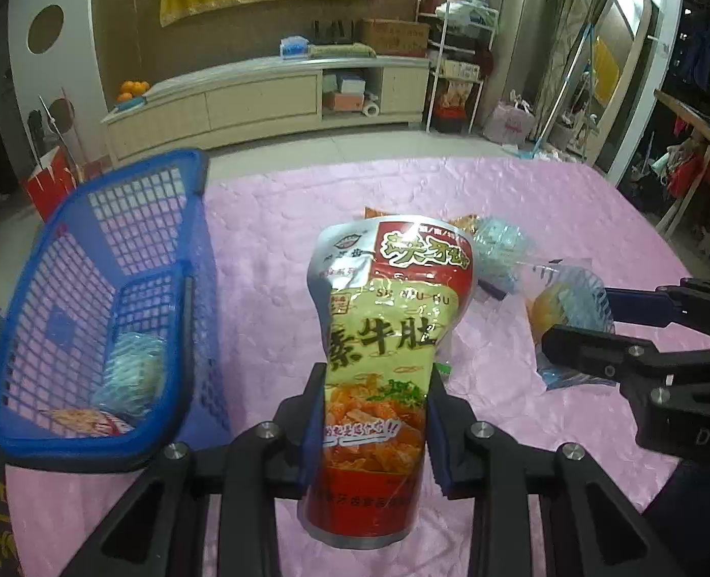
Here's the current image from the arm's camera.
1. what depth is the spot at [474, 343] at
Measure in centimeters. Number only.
27.8
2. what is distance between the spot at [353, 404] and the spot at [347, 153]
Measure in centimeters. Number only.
135.9
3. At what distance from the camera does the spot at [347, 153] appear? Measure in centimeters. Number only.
129.6
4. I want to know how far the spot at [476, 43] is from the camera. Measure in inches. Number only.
45.8
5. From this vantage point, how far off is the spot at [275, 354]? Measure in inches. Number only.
10.4
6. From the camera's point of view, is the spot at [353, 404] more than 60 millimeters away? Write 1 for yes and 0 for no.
1
